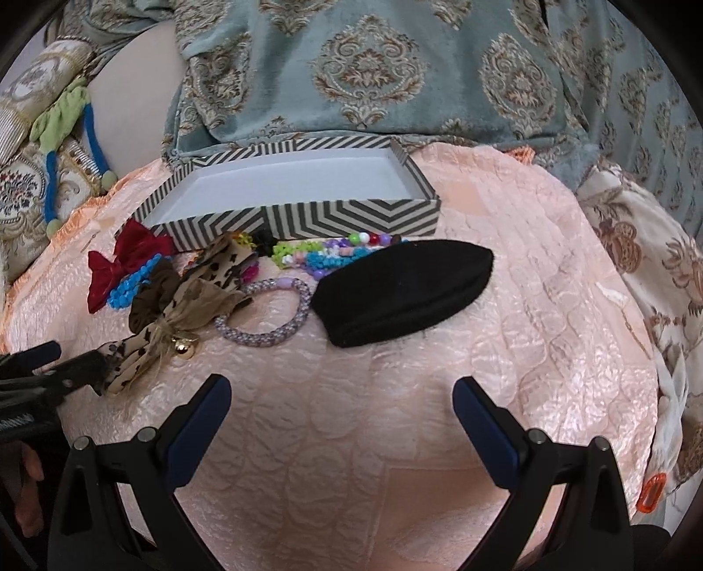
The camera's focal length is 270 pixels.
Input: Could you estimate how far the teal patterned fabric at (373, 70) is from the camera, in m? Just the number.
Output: 0.353
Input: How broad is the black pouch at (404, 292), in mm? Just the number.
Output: 52
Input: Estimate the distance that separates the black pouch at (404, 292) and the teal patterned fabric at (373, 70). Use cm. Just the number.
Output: 46.3
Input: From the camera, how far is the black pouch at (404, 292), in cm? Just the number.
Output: 14.1
